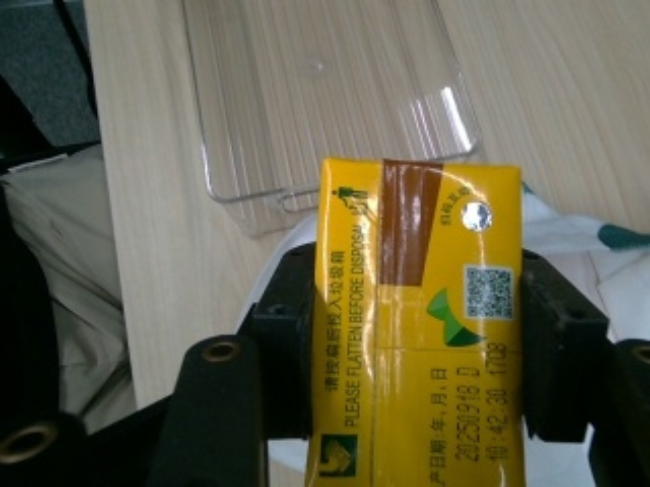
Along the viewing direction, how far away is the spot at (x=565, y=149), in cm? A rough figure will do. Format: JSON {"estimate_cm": 32}
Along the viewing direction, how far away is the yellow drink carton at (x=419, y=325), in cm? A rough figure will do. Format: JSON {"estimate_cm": 7}
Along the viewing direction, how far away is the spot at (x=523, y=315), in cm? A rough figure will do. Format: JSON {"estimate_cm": 7}
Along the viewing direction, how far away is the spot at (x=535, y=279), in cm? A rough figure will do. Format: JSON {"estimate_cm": 7}
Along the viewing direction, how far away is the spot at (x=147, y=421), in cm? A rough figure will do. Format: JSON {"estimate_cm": 6}
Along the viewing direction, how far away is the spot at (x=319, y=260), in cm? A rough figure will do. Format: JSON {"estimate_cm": 8}
